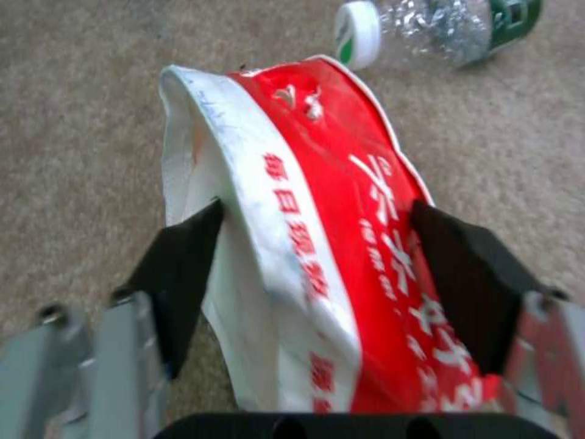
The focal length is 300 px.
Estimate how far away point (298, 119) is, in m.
0.113
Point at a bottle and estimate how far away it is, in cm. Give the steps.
Pixel: (407, 32)
Endpoints: (335, 35), (525, 35)
Apparent size = 525 - 335 = 190 px
Physical size ≈ 13.8 cm
Depth = focal length · physical size / apparent size = 300 · 13.8 / 190 = 21.8 cm
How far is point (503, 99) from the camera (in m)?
0.211
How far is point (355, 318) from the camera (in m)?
0.098
